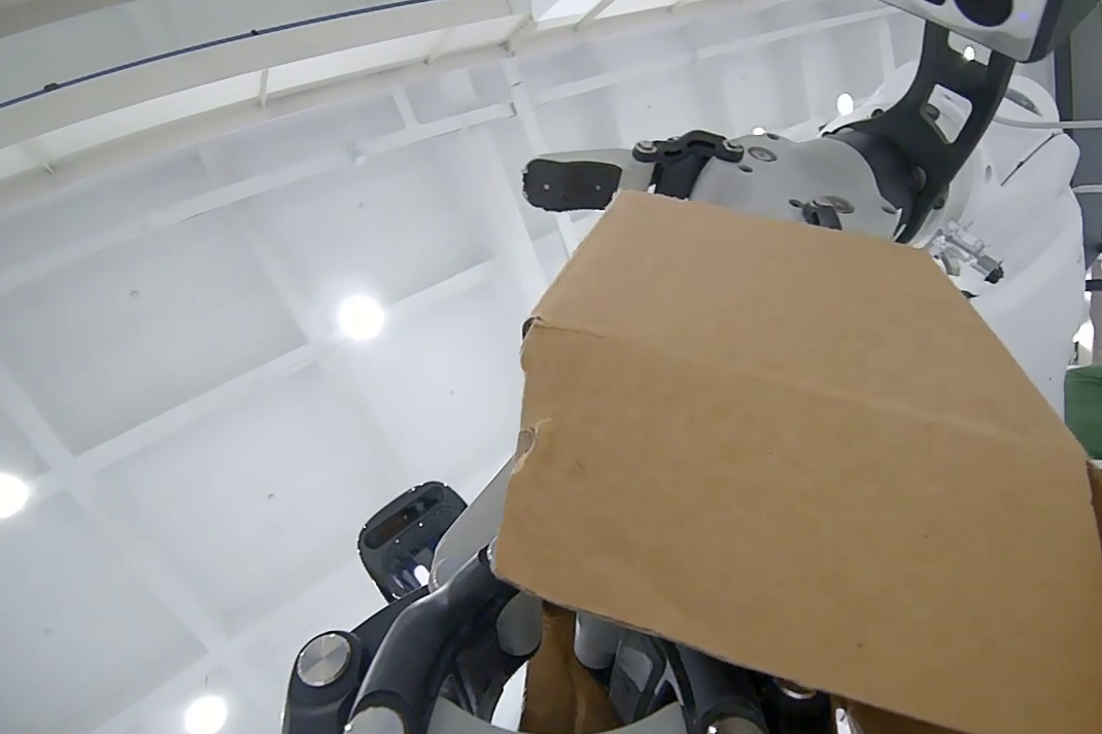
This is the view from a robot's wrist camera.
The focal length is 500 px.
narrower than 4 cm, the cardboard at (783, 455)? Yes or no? no
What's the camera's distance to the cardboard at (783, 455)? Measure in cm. Estimated at 6.0 cm.
